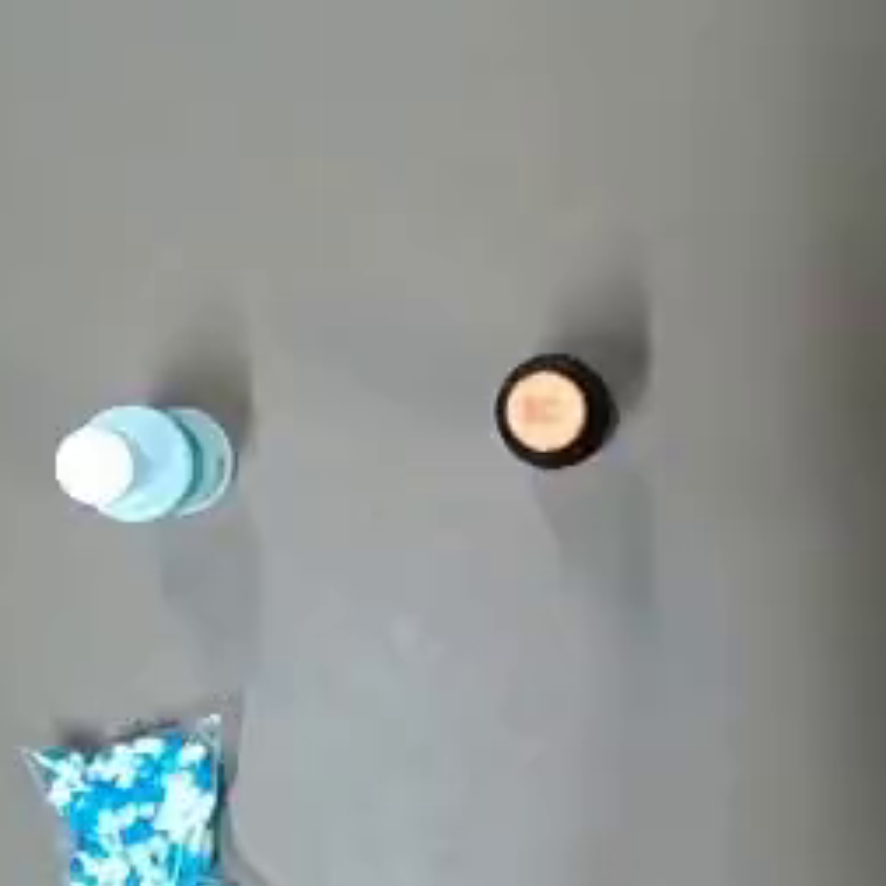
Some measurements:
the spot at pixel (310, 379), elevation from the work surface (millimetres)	0
